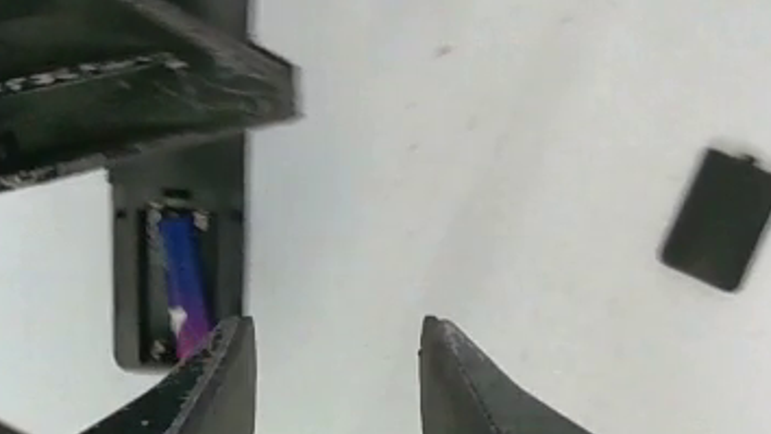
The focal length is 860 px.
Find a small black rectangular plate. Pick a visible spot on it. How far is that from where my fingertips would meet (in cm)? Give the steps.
Where the fingertips would meet: at (336, 338), depth ≈ 14.9 cm
Small black rectangular plate: at (732, 197), depth ≈ 38.3 cm
Ahead = object depth - fingertip depth = 38.3 - 14.9 = 23.4 cm
Right of the fingertips ≈ 17.7 cm
Down from the fingertips ≈ -3.7 cm
Total distance = sqrt(ahead^2 + right^2 + down^2) = sqrt(23.4^2 + 17.7^2 + (-3.7)^2) = 29.6 cm
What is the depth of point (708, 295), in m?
0.39
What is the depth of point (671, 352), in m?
0.39
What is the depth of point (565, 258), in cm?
39.3
